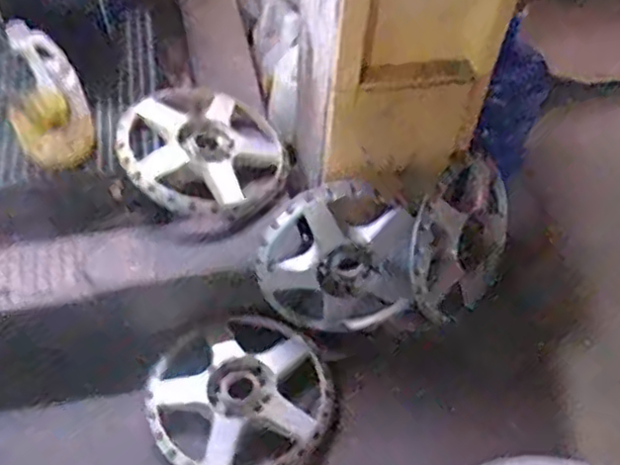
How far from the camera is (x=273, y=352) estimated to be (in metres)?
1.409

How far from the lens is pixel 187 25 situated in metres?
1.860

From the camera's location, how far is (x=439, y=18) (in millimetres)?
1109

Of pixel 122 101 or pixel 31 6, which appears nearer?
pixel 31 6

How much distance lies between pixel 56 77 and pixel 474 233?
0.900 meters

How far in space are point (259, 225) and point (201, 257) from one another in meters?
0.155

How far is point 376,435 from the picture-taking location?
1.400 m

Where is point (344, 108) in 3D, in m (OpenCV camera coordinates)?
(0.064, -0.228, 1.259)

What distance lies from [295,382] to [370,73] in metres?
0.629

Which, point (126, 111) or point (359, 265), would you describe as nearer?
point (359, 265)

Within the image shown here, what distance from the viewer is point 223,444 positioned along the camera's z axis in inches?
51.82

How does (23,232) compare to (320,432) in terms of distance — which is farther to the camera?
(23,232)

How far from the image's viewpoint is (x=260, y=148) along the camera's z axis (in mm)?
1537

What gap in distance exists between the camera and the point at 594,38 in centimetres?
198.5

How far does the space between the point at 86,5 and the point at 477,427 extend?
122.9 cm

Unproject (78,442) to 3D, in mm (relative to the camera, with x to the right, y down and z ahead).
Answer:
(-462, 420, 1367)

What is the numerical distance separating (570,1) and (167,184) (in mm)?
1311

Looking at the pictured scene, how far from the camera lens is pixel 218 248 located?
4.606 feet

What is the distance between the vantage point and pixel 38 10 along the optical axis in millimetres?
1433

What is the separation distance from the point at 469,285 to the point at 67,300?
84.0cm

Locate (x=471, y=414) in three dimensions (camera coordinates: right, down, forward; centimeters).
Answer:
(35.5, 39.9, 147.2)
